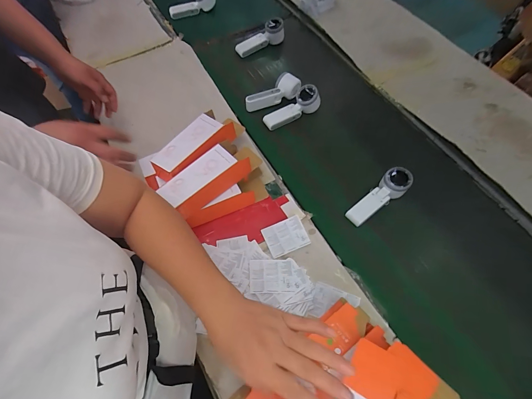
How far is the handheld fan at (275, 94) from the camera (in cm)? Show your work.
Endpoints: (247, 111), (298, 78)
True span ≈ 17.4 cm
Apparent span = √((298 - 247)² + (111 - 78)²) = 61 px
Focal length ≈ 280 px
Distance = focal length × true span / apparent span = 280 × 17.4 / 61 = 79.9 cm
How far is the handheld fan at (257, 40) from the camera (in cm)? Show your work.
Endpoints: (238, 55), (283, 21)
True span ≈ 18.0 cm
Apparent span = √((283 - 238)² + (55 - 21)²) = 56 px
Distance = focal length × true span / apparent span = 280 × 18.0 / 56 = 90.0 cm
